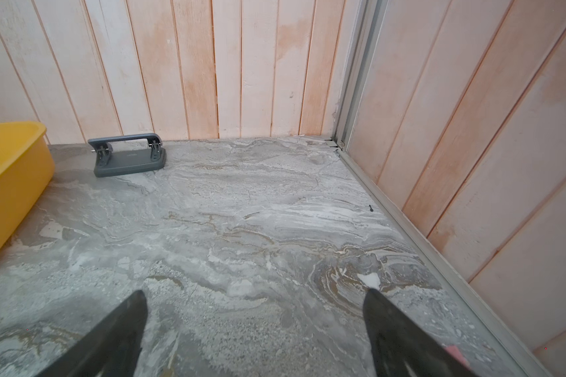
Q: How far forward along the tool axis does the grey hole punch near [127, 155] sit relative to the gripper's fingertips?
A: 28.6 centimetres
Q: Is the grey hole punch near [127, 155] on the left or right of the gripper as seen in the photo?
A: Left
